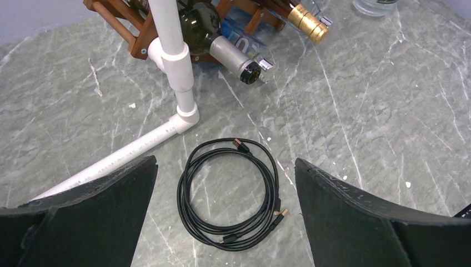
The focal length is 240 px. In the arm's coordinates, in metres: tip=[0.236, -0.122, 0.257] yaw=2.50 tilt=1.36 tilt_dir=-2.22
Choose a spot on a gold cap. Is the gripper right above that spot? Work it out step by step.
Gold cap: at (303, 19)
Where the gripper would land: (225, 218)
Offset right in the image ≈ 0.114 m
Offset up in the image ≈ 0.274 m
Image right, in the arm's axes = (cos(yaw), sin(yaw)) = (cos(2.50), sin(2.50)) = (-0.801, 0.598)
Image up, in the arm's axes = (-sin(yaw), cos(yaw)) = (-0.598, -0.801)
Move = offset right · image right + offset up · image up = 0.114 · (-0.801, 0.598) + 0.274 · (-0.598, -0.801) = (-0.255, -0.151) m
Goal = tip + move = (0.236, -0.122) + (-0.255, -0.151) = (-0.019, -0.273) m
Distance to move = √((-0.255)² + (-0.151)²) = 0.296 m
Lined up (within 0.02 m)? 0.296 ≥ 0.02, so no
